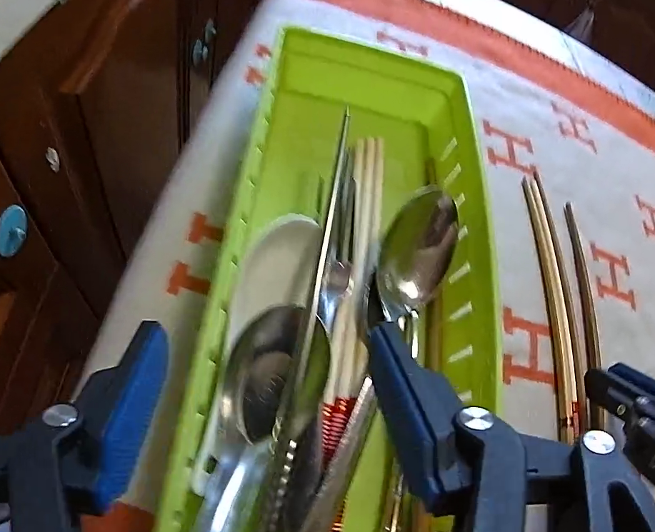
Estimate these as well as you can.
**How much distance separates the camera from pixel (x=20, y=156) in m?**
0.232 meters

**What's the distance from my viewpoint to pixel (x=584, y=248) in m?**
0.280 meters

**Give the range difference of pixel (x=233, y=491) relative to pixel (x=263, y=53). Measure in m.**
-0.134 meters

